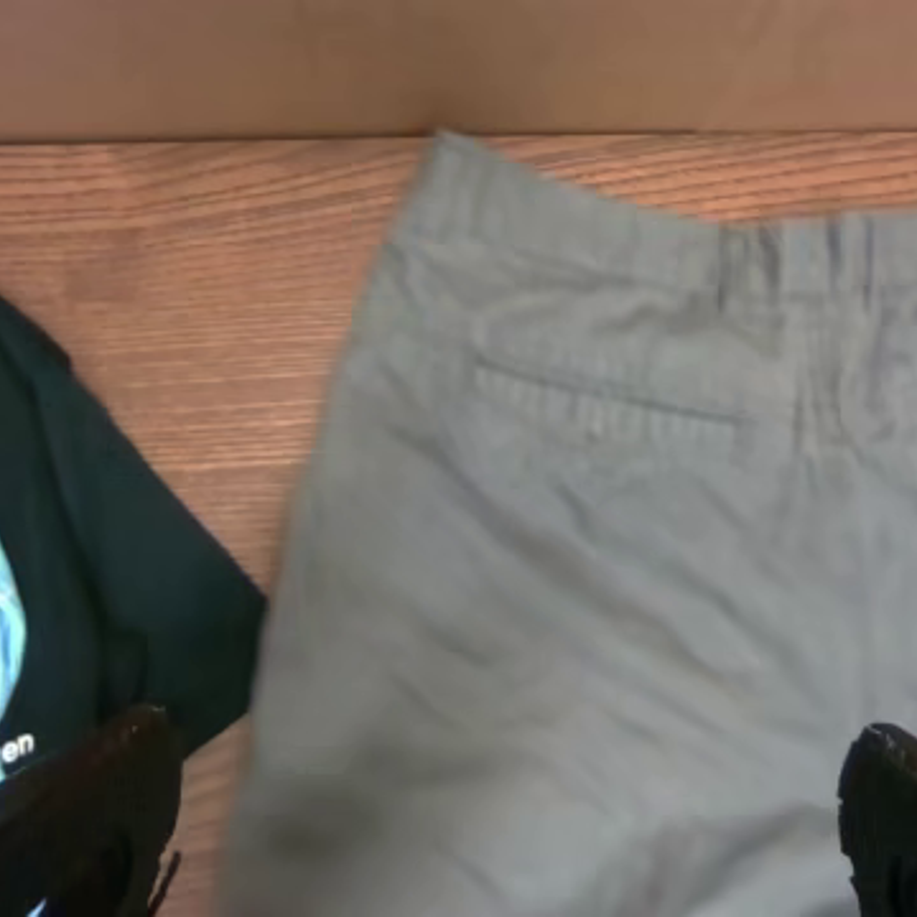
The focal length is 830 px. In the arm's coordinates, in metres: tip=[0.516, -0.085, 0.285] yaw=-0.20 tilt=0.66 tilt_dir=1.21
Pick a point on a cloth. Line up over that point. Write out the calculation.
Cloth: at (765, 485)
Spot straight below the gripper: (437, 656)
Gap right in the image ≈ 0.159 m
Gap up in the image ≈ 0.082 m
Image right, in the arm's axes = (cos(yaw), sin(yaw)) = (cos(-0.20), sin(-0.20)) = (0.980, -0.199)
Image up, in the arm's axes = (-sin(yaw), cos(yaw)) = (0.199, 0.980)
Move = gap right × image right + gap up × image up = 0.159 × (0.980, -0.199) + 0.082 × (0.199, 0.980) = (0.172, 0.049) m
Target = tip + move = (0.516, -0.085) + (0.172, 0.049) = (0.688, -0.036) m
Length of the move = √(0.172² + 0.049²) = 0.179 m
Lined up before moving (within 0.02 m)? 0.179 ≥ 0.02, so no
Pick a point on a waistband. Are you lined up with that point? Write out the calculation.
Waistband: at (482, 199)
Spot straight below the gripper: (437, 656)
Gap right in the image ≈ 0.016 m
Gap up in the image ≈ 0.226 m
Image right, in the arm's axes = (cos(yaw), sin(yaw)) = (cos(-0.20), sin(-0.20)) = (0.980, -0.199)
Image up, in the arm's axes = (-sin(yaw), cos(yaw)) = (0.199, 0.980)
Move = gap right × image right + gap up × image up = 0.016 × (0.980, -0.199) + 0.226 × (0.199, 0.980) = (0.061, 0.218) m
Target = tip + move = (0.516, -0.085) + (0.061, 0.218) = (0.577, 0.133) m
Length of the move = √(0.061² + 0.218²) = 0.226 m
Lined up (within 0.02 m)? 0.226 ≥ 0.02, so no
